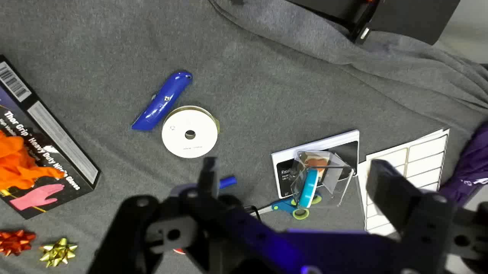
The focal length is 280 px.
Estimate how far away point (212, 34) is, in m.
0.461
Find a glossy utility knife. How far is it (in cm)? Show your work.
Position in the image: (178, 80)
Edges: (141, 130), (186, 71)
Size in the image = sqrt((186 - 141)^2 + (130 - 71)^2) = 74 px
Physical size: about 13.5 cm
Distance from the camera = focal length * physical size / size in the image = 280 * 13.5 / 74 = 51.1 cm
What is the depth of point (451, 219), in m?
0.097
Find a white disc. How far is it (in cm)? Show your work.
Position in the image: (188, 132)
Edges: (161, 133), (217, 133)
Size in the image = 217 - 161 = 56 px
Physical size: about 10.2 cm
Distance from the camera = focal length * physical size / size in the image = 280 * 10.2 / 56 = 51.0 cm
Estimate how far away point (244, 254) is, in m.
0.082
